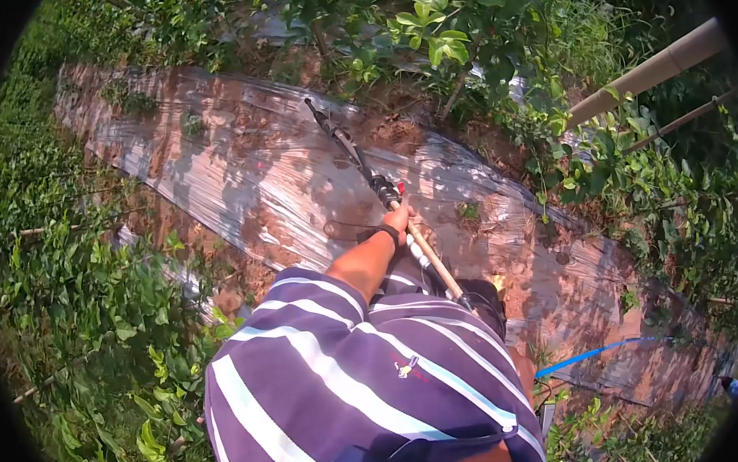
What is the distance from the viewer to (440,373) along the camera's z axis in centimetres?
20.1

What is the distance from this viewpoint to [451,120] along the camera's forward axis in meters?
1.22

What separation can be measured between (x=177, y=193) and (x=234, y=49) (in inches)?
43.74

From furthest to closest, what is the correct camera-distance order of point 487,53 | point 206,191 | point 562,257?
point 206,191 > point 562,257 > point 487,53

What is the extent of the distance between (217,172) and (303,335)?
154.4 cm

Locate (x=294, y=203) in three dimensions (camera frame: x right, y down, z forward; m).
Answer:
(-0.391, -0.145, 1.342)

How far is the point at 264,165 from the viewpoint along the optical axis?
137.2 centimetres

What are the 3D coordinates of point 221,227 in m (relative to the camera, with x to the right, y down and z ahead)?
(-0.865, -0.018, 1.370)

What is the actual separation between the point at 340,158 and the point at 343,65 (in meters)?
0.56

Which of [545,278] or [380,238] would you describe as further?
[545,278]

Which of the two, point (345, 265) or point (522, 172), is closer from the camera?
point (345, 265)

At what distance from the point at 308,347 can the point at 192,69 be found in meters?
2.21

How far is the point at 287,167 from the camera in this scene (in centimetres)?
136.5

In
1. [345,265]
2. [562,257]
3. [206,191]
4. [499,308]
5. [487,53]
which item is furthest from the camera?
[206,191]

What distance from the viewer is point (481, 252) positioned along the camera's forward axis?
4.073ft

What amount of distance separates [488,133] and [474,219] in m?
0.49

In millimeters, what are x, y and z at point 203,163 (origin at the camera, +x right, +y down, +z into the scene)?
(-1071, -433, 1413)

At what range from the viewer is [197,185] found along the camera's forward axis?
4.567 feet

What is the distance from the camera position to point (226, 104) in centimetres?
139.7

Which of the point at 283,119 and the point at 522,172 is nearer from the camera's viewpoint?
the point at 522,172

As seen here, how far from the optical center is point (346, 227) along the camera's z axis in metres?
1.30

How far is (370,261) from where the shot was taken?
17.63 inches

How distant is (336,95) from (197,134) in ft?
3.30
